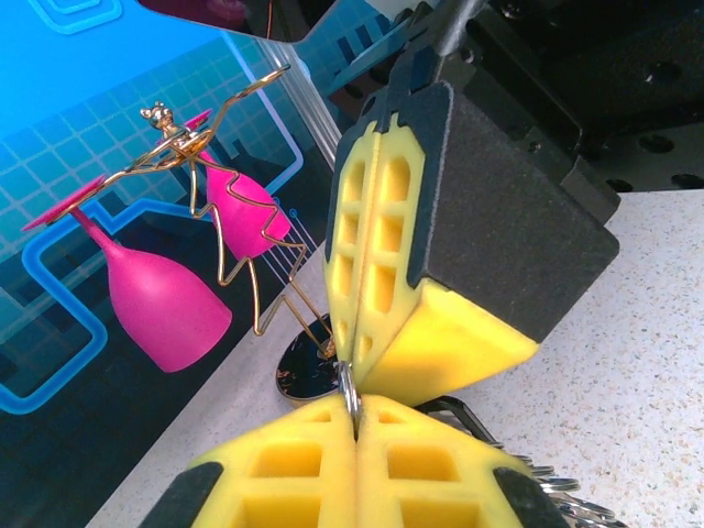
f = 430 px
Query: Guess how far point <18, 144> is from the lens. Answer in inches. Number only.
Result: 19.8
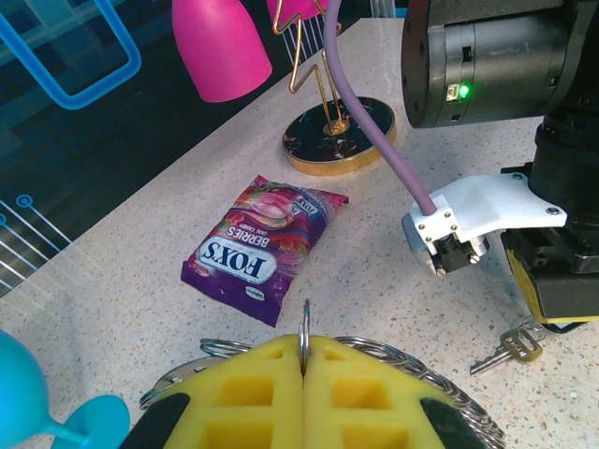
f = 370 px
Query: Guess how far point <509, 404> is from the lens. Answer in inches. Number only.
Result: 9.6
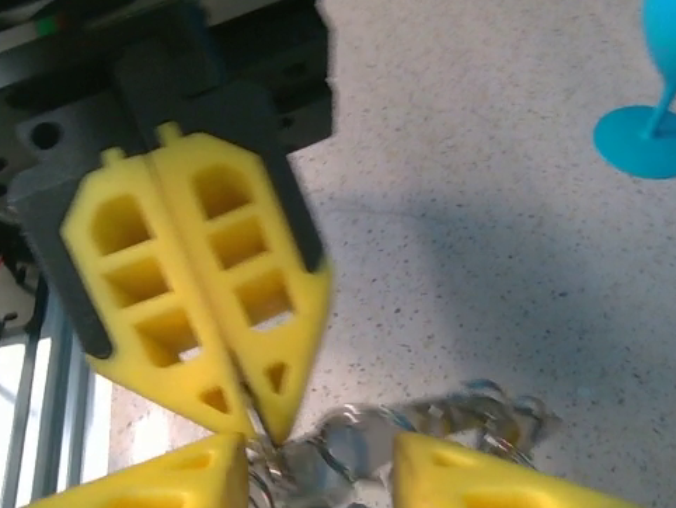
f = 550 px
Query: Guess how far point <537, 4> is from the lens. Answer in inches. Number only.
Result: 20.9
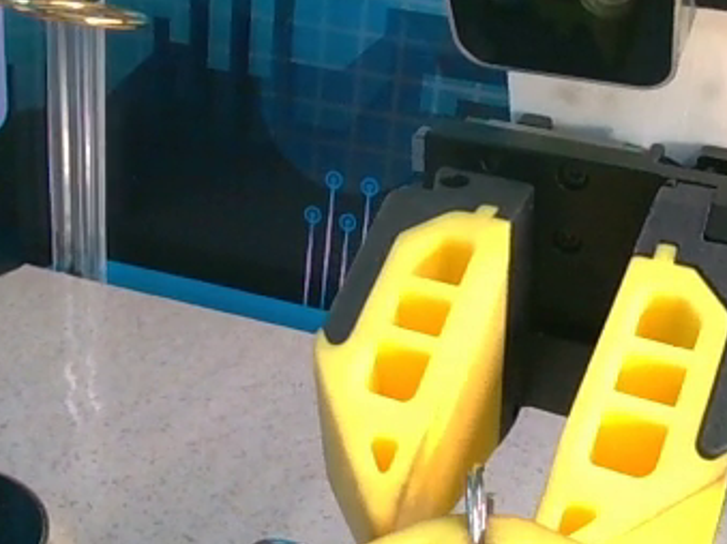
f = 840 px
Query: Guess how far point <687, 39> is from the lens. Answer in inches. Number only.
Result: 5.6
